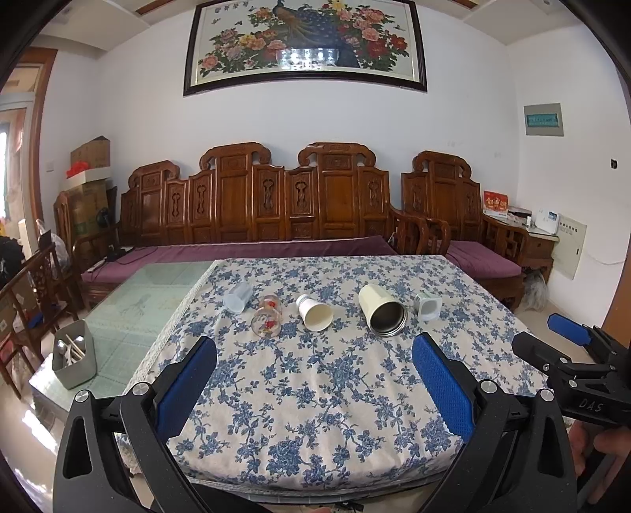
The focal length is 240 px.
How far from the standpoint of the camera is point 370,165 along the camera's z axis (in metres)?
1.52

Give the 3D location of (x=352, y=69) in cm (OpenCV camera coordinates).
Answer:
(26.7, -140.1, 127.2)

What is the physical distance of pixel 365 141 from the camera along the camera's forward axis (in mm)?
1493

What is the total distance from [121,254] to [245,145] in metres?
1.20

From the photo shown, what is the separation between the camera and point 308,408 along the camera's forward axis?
0.35m

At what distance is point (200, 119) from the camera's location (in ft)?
4.55

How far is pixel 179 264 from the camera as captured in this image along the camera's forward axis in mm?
921

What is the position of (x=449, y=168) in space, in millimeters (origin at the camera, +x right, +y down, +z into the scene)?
(1009, -745, 1503)

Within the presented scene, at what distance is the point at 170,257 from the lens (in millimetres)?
1315

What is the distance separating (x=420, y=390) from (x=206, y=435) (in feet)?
1.22

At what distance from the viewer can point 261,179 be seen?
152.6 centimetres

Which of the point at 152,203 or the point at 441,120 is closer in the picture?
the point at 441,120

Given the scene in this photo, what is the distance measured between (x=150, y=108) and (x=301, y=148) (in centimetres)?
133.1

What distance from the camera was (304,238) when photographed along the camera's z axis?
5.228ft

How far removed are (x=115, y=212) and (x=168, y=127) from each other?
87.5cm

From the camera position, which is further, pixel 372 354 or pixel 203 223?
pixel 203 223

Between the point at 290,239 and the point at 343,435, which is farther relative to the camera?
the point at 290,239
